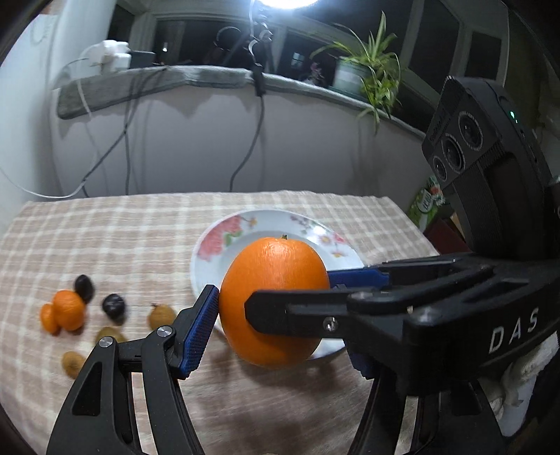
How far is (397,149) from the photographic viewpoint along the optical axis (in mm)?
560

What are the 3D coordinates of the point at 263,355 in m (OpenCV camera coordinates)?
(-0.006, 0.059, 0.091)

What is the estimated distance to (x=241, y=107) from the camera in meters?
0.382

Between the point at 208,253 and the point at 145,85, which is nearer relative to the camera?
the point at 208,253

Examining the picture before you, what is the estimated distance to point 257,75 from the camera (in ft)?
1.073

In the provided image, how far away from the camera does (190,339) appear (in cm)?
7.2

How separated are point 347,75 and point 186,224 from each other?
1.774 feet

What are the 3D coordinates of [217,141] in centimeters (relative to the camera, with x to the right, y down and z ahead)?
(-12.4, -19.4, 41.8)

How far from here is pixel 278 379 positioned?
0.145 meters

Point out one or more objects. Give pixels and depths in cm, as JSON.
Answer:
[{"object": "flowered white plate", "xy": [266, 224], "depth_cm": 25.7}, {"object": "potted plant", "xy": [368, 70], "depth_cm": 39.8}, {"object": "green carton", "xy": [429, 203], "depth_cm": 67.6}, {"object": "large orange", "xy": [273, 266], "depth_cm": 10.1}]

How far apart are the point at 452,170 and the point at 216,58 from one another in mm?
503

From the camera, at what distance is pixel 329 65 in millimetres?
471

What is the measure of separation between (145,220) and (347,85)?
56.5 centimetres

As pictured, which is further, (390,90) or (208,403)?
(390,90)

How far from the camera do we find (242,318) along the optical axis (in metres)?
0.094

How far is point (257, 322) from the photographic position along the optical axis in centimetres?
8.0

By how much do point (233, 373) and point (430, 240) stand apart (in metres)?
0.870

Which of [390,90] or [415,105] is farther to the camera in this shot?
[415,105]
